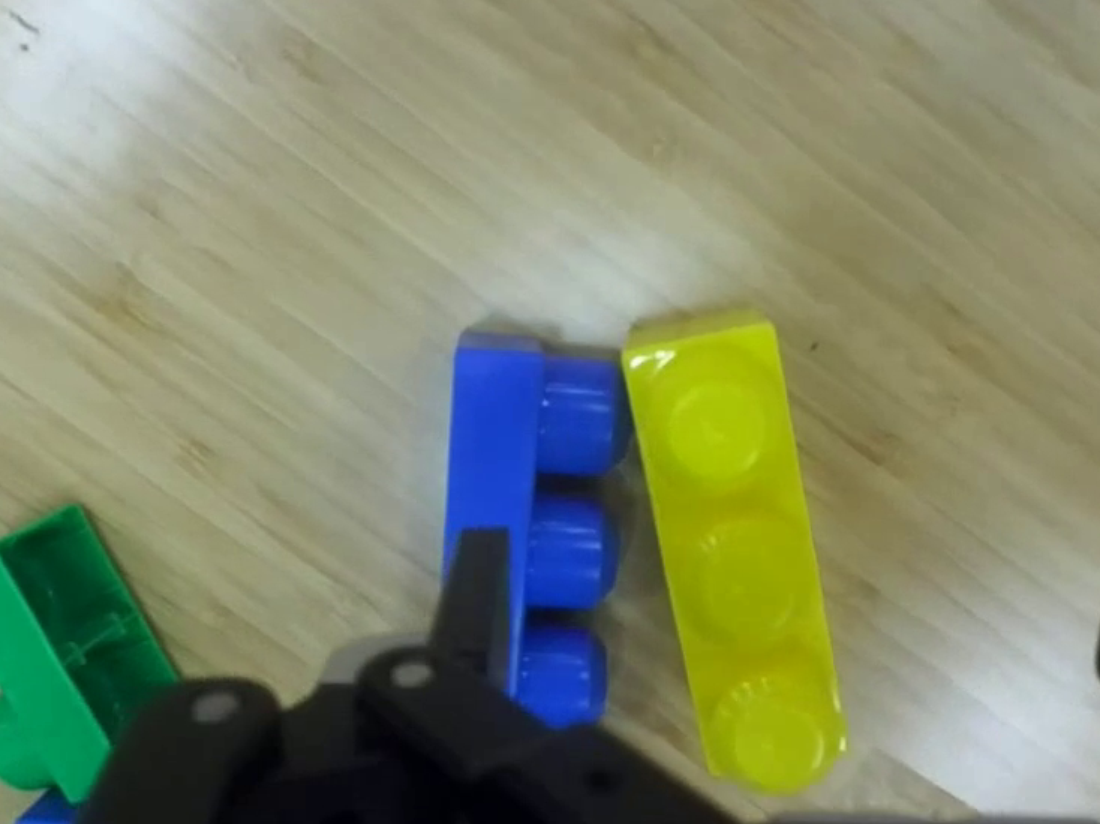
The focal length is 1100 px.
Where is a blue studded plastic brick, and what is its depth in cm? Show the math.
Pixel: (540, 412)
Edges: (446, 522), (616, 537)
Apparent size = √((616 - 446)² + (537 - 522)²) = 171 px
Physical size ≈ 3.5 cm
Distance = focal length · physical size / apparent size = 1100 · 3.5 / 171 = 22.5 cm
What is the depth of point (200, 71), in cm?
25.1
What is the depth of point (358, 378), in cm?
26.1
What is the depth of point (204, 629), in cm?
27.5
